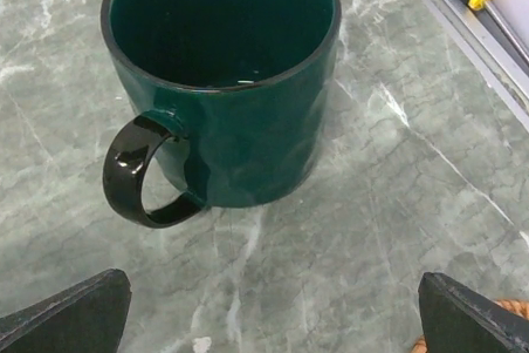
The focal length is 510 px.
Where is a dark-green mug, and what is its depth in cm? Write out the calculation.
Location: (256, 140)
Edge pixels: (122, 84), (325, 84)
Size in pixels = 325 − 122 = 203 px
Real size ≈ 7.4 cm
Distance = focal length × real size / size in pixels = 510 × 7.4 / 203 = 18.6 cm
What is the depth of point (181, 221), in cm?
21.6
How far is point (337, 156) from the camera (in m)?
0.26
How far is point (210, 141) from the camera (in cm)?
19.2
